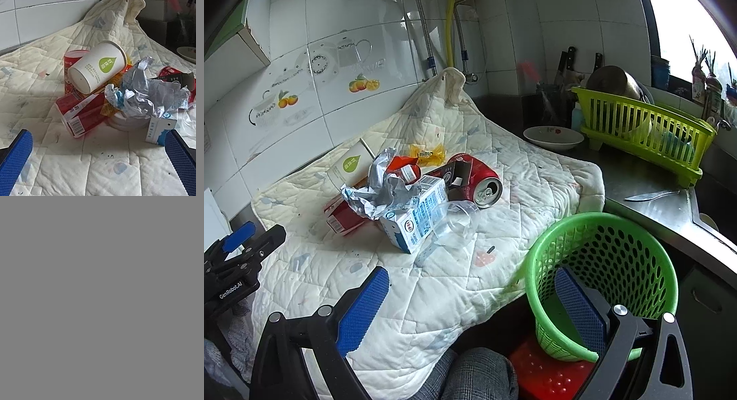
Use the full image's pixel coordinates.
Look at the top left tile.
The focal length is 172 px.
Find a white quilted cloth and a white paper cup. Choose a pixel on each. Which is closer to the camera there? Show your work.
White quilted cloth: at (41, 170), depth ≈ 22.9 cm
White paper cup: at (97, 68), depth ≈ 26.5 cm
Comparison: 22.9 < 26.5
Answer: white quilted cloth
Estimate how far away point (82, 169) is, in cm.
23.6
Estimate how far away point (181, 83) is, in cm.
32.6
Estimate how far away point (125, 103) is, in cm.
23.7
